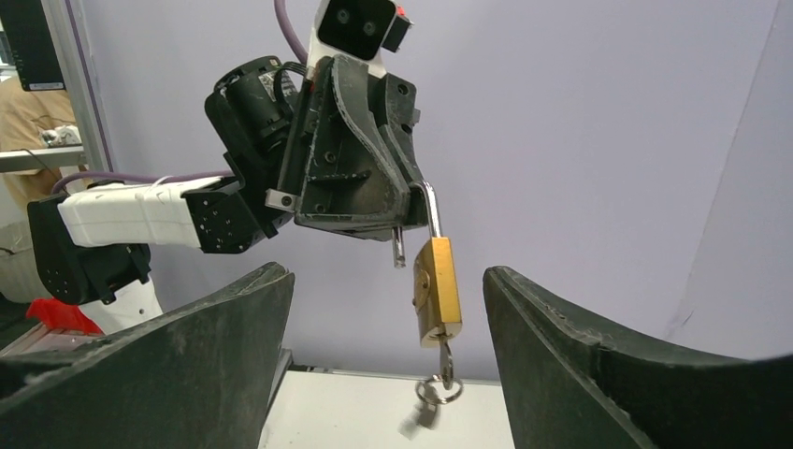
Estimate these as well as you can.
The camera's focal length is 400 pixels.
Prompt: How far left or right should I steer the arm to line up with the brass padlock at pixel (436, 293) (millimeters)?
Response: right by 17 millimeters

